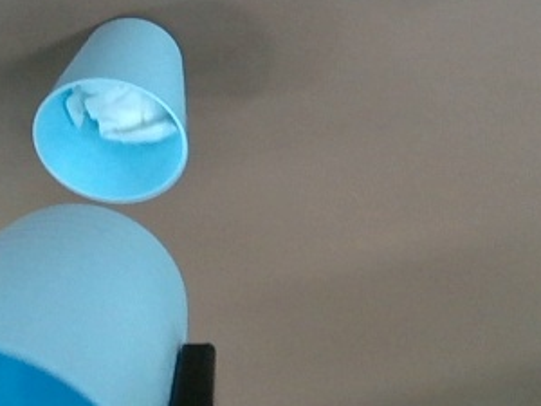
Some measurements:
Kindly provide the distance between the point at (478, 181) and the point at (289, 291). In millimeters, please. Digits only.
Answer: 165
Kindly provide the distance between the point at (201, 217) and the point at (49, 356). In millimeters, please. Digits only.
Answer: 381
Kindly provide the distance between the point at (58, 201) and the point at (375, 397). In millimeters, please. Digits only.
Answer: 332
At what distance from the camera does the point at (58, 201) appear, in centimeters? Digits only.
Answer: 46.6
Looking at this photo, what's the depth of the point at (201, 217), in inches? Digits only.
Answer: 19.4
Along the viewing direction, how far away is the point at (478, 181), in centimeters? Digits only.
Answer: 47.1
